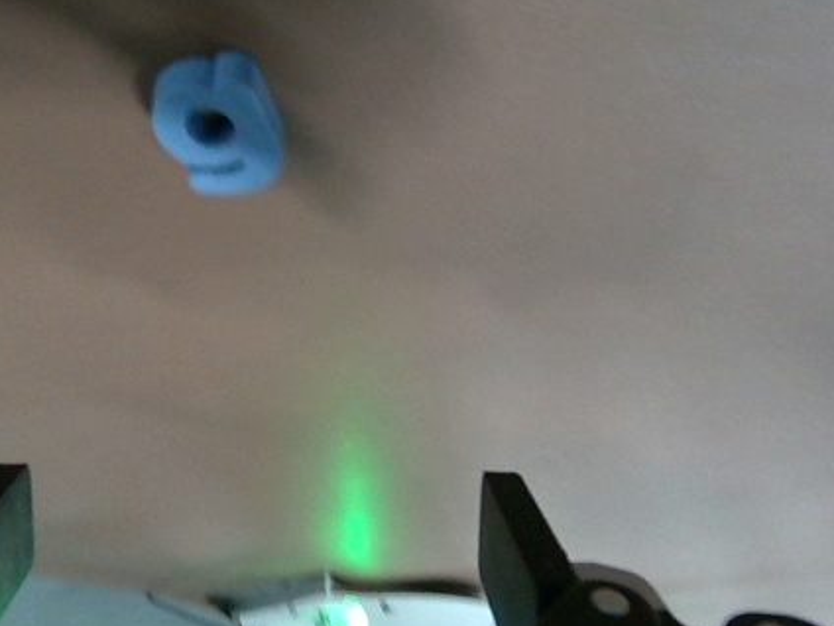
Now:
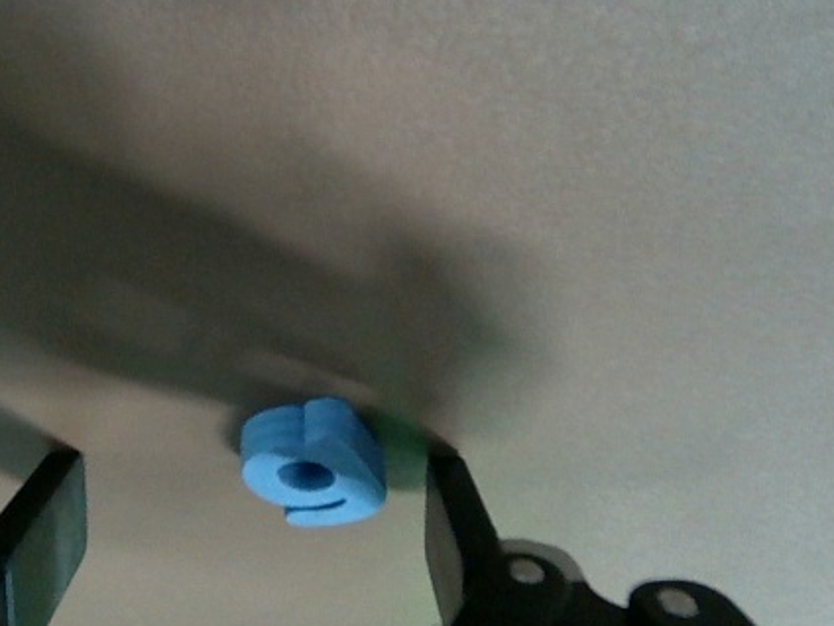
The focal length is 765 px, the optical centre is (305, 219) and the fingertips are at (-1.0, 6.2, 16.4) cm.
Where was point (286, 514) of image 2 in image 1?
[189, 176]
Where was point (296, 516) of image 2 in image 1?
[197, 180]
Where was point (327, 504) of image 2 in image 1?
[227, 167]
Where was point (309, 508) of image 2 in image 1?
[210, 170]
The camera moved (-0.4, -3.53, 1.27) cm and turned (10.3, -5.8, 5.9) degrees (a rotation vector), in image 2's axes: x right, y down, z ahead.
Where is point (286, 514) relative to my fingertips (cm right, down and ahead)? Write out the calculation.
Match in image 1: (189, 176)
Lens distortion: small
Corrected for the turn = (189, 176) rotated by (-10.3, 5.8, -5.9) degrees = (270, 322)
Parallax in y = 322 − 514 = -192 px
Pixels from centre = 322 − 219 = 103 px
Depth = (focal length × move down − pixels from centre × move ahead) ÷ parallax = (765 × (-3.53) − 103 × 1.27) ÷ (-192) = (-2700.45 − 130.81) ÷ (-192) = -2831.26 ÷ (-192) = 14.7 cm
Right of the camera = (x − centre x) × depth ÷ focal length = (286 − 305) × 14.7 ÷ 765 = -0.4 cm
Down from the camera = (y − centre y) × depth ÷ focal length = (514 − 219) × 14.7 ÷ 765 = 5.7 cm
Offset = (right, down, depth) − fingertips = (-0.4, 5.7, 14.7) − (-1.0, 6.2, 16.4) = (0.6, -0.5, -1.7) cm
Would the fingertips close on that exact spot? yes
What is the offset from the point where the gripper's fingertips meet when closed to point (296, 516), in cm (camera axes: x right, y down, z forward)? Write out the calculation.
Match in image 1: (197, 180)
Lens distortion: small
Corrected for the turn = (197, 180) rotated by (-10.3, 5.8, -5.9) degrees = (278, 325)
Parallax in y = 325 − 516 = -191 px
Pixels from centre = 325 − 219 = 106 px
Depth = (focal length × move down − pixels from centre × move ahead) ÷ parallax = (765 × (-3.53) − 106 × 1.27) ÷ (-191) = (-2700.45 − 134.62) ÷ (-191) = -2835.07 ÷ (-191) = 14.8 cm
Right of the camera = (x − centre x) × depth ÷ focal length = (296 − 305) × 14.8 ÷ 765 = -0.2 cm
Down from the camera = (y − centre y) × depth ÷ focal length = (516 − 219) × 14.8 ÷ 765 = 5.7 cm
Offset = (right, down, depth) − fingertips = (-0.2, 5.7, 14.8) − (-1.0, 6.2, 16.4) = (0.8, -0.5, -1.6) cm
Would the fingertips close on that exact spot? yes
